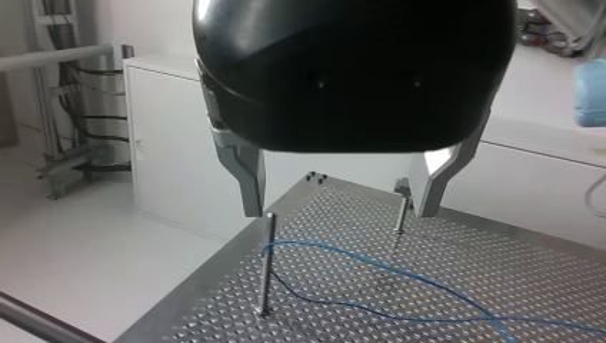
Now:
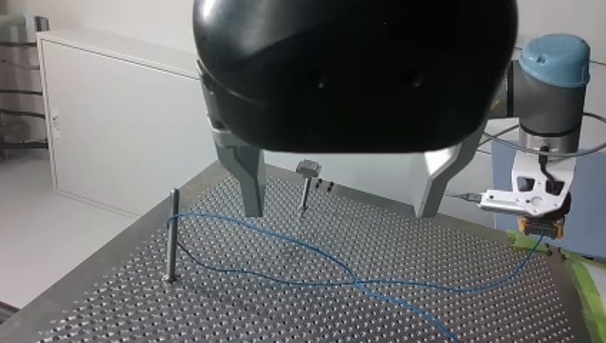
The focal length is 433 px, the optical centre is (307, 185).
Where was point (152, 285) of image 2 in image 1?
[243, 319]
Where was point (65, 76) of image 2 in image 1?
[148, 100]
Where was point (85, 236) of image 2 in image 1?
[165, 256]
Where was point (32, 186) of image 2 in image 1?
[116, 207]
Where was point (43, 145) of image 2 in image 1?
[127, 167]
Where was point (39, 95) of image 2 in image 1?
[124, 119]
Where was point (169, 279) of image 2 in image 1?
[262, 313]
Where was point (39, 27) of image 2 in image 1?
[125, 55]
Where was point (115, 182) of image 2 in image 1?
[193, 202]
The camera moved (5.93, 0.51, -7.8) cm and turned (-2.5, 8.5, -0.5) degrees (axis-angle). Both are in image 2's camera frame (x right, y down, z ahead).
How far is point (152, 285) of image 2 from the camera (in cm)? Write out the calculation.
Match in image 1: (243, 319)
Lens distortion: small
Corrected for the turn = (243, 319) rotated by (2.5, -8.5, 0.5) degrees = (176, 302)
Disparity in x = 176 − 152 = 24 px
Pixels from centre = 176 − 307 = -131 px
Depth = (focal length × move right − pixels from centre × move ahead) ÷ disparity = (433 × 5.93 − (-131) × (-7.8)) ÷ 24 = (2567.69 − 1021.8) ÷ 24 = 1545.89 ÷ 24 = 64.4 cm
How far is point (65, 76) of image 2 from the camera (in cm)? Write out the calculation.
Match in image 1: (148, 100)
Lens distortion: small
Corrected for the turn = (148, 100) rotated by (2.5, -8.5, 0.5) degrees = (69, 72)
Disparity in x = 69 − 65 = 4 px, too small to triangulate
Depth by eye ≈ 170.2 cm
